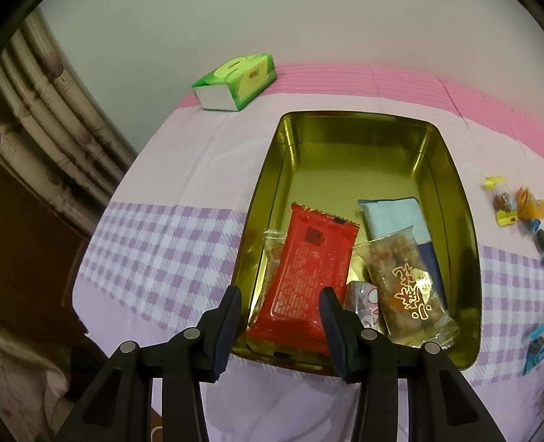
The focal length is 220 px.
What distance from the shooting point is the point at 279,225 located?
0.671ft

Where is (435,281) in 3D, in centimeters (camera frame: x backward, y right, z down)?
(-13.3, 12.7, 4.5)

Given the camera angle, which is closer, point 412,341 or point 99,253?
point 412,341

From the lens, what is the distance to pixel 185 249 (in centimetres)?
21.9

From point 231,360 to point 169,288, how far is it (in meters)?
0.098

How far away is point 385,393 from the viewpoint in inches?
1.62

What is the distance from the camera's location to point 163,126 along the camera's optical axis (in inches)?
15.13

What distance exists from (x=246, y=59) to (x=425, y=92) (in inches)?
13.05

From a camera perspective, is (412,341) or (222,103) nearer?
(412,341)

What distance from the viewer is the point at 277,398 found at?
13.1 centimetres

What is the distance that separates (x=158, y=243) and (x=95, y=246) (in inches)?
5.97

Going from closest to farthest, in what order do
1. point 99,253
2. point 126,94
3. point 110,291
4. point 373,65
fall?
point 110,291, point 99,253, point 373,65, point 126,94

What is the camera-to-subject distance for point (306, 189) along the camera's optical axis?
0.220 meters

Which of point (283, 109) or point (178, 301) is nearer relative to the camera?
point (178, 301)

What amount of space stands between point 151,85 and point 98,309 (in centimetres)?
63.1

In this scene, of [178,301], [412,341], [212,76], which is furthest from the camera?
[212,76]

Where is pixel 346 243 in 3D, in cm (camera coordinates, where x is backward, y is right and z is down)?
(-16.8, 5.9, 1.7)

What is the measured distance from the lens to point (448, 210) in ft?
0.520

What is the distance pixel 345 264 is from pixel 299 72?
403 millimetres

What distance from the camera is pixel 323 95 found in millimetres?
315

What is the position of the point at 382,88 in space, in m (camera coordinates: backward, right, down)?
(-0.302, 0.191, -0.237)

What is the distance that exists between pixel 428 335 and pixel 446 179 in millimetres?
144

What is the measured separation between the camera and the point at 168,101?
0.569 metres
